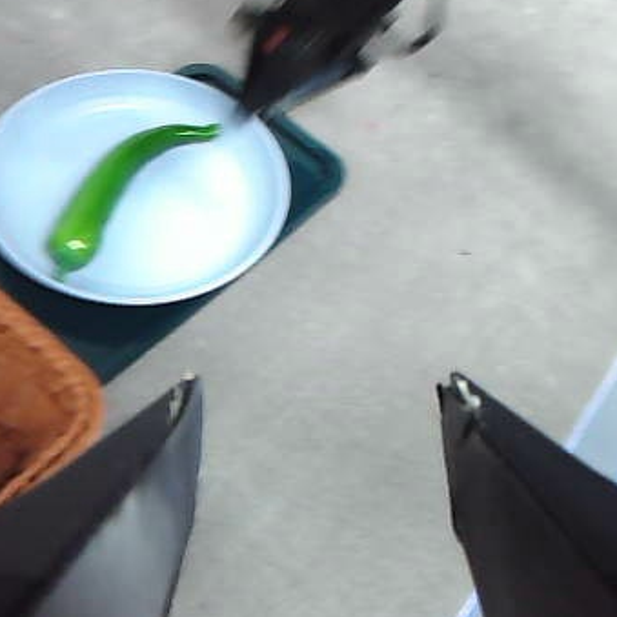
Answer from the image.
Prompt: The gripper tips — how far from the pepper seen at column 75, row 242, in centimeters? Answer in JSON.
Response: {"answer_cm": 40}

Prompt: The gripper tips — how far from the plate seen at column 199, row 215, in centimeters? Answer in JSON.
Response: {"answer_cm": 44}

